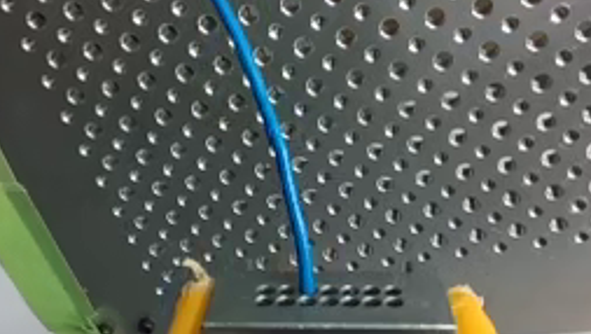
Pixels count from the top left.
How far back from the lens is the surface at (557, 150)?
33.0 centimetres.

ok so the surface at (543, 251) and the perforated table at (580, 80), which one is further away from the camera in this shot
The surface at (543, 251).

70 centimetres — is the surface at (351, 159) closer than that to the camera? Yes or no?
Yes.

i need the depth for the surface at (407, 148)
34.3 centimetres.

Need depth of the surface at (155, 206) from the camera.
38.9 centimetres.

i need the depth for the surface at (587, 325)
38.5 centimetres.

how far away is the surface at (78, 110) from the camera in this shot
36.3 centimetres.

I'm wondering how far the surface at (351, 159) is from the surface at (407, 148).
2.9 centimetres.

